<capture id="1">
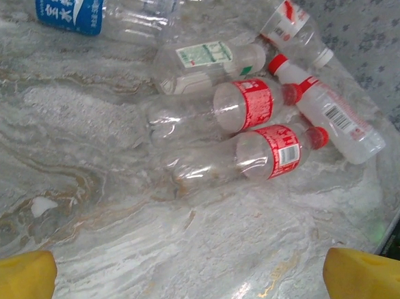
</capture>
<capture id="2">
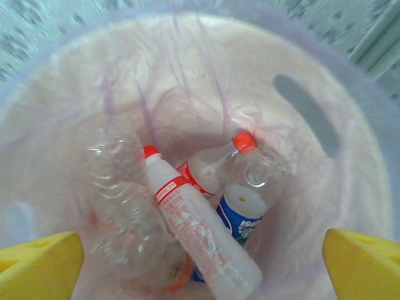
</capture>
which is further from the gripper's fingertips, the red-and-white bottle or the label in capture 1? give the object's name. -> The red-and-white bottle
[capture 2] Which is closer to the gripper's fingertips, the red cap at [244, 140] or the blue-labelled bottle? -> The blue-labelled bottle
